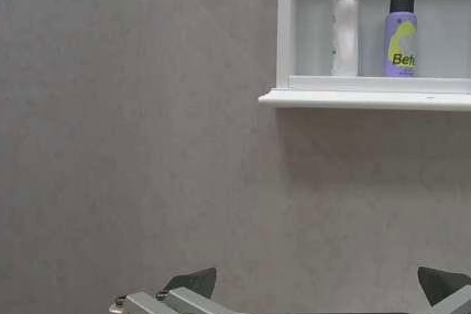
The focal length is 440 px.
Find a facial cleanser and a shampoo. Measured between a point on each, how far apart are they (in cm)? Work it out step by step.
Facial cleanser: pixel (346, 26), depth ≈ 61.4 cm
Shampoo: pixel (401, 35), depth ≈ 60.2 cm
Offset across the image ≈ 7.7 cm
Depth offset = 61.4 − 60.2 = 1.2 cm
Distance = √(offset across the image² + depth offset²) = √(7.7² + 1.2²) = 7.8 cm
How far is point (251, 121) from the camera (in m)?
0.708
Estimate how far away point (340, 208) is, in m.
0.705
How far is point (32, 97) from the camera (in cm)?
75.7
